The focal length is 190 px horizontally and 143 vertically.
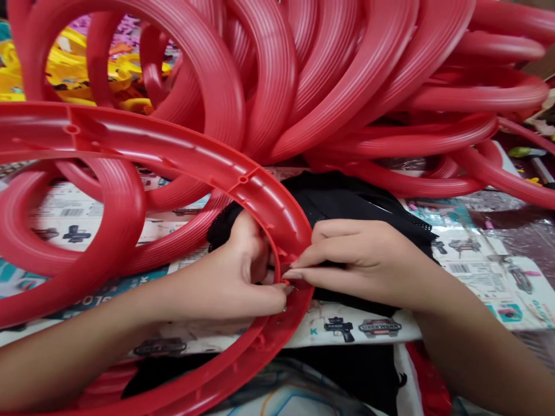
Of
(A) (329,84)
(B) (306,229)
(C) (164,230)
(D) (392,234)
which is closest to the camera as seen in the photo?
(D) (392,234)

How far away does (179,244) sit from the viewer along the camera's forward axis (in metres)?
0.230

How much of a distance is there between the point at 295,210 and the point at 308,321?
17.1cm

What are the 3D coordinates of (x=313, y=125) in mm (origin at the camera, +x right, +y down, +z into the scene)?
(37, -109, 185)

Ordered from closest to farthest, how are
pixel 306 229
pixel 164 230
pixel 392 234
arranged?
1. pixel 392 234
2. pixel 306 229
3. pixel 164 230

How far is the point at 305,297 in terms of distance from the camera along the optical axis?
166 millimetres

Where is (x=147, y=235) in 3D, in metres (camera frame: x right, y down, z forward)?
(-0.172, 0.048, 0.257)

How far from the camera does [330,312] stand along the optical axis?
0.208 m

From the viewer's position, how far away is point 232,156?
13.7cm

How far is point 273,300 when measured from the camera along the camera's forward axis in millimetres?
122

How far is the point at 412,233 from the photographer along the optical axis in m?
0.231

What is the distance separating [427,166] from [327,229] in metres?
0.327

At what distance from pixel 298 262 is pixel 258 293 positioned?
0.040m

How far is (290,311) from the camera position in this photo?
16.4 cm

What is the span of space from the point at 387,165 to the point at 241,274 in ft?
1.112

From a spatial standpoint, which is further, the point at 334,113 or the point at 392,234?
the point at 334,113

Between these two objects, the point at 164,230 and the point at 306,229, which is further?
the point at 164,230

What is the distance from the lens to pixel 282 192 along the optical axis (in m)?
0.151

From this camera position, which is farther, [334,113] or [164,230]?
[164,230]

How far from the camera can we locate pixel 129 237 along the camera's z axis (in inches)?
8.47

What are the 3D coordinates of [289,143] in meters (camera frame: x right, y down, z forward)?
(0.014, -0.093, 0.202)

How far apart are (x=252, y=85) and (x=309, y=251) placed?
0.712 feet
